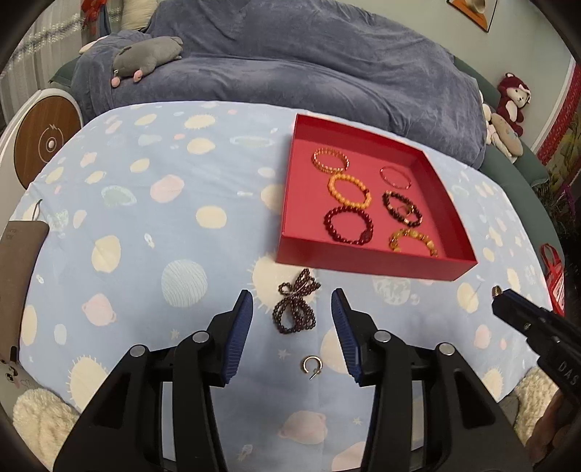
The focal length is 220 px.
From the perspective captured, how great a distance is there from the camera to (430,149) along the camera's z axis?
48.0 cm

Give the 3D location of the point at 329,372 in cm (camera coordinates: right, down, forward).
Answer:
(3.3, 11.6, 16.3)

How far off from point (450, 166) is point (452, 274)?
0.39 m

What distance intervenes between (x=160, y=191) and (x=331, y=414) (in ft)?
0.99

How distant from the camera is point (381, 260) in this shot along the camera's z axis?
20.0 cm

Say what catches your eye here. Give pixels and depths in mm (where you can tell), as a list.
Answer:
- small hoop earring (312, 365)
- tangled dark bead strand (295, 302)
- brown tag (18, 272)
- red tray (363, 259): 201 mm

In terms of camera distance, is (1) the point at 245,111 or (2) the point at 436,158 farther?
(2) the point at 436,158

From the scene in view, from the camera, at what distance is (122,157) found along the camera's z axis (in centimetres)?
27.3

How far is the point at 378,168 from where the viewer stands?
35.0cm

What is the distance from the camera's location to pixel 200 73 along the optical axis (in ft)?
2.26

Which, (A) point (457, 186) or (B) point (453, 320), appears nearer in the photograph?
(B) point (453, 320)

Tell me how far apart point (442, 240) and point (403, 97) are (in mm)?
1019

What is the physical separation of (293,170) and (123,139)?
1.070ft

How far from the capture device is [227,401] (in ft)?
0.44

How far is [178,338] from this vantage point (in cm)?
15.6

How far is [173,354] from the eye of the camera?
6.9 cm

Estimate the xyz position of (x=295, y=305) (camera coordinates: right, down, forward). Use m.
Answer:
(0.004, 0.063, 0.195)

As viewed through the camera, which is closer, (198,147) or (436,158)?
(198,147)
